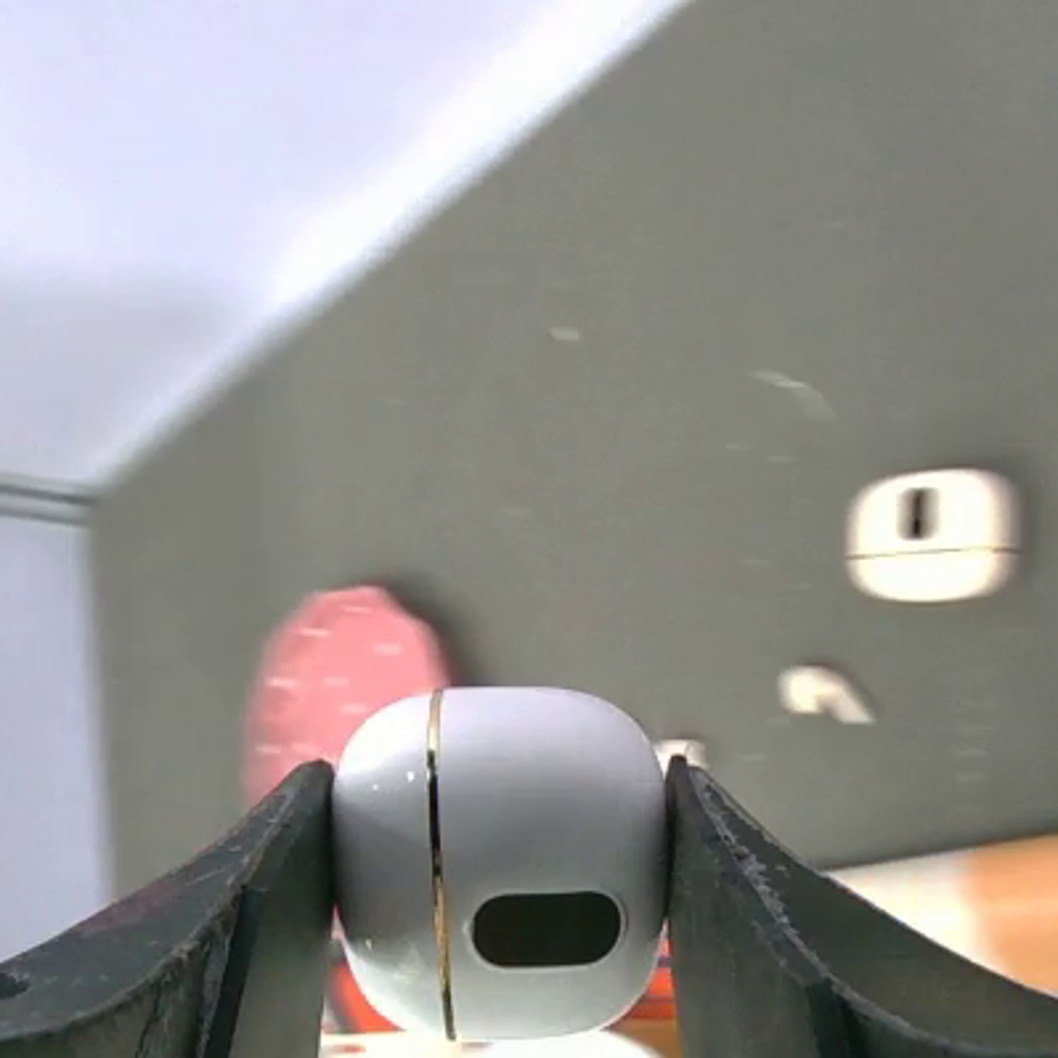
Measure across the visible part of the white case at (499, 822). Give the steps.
Real size ~ 4.7 cm
Opposite edges: (493, 687), (509, 1039)
Apparent size = sqrt((509 - 493)**2 + (1039 - 687)**2) = 352 px
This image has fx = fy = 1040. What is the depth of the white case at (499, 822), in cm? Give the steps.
Distance = focal length * real size / apparent size = 1040 * 4.7 / 352 = 13.9 cm
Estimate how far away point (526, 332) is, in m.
0.530
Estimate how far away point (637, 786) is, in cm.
13.1
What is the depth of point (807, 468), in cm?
41.3
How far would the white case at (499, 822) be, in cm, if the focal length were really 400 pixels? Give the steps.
Distance = focal length * real size / apparent size = 400 * 4.7 / 352 = 5.3 cm
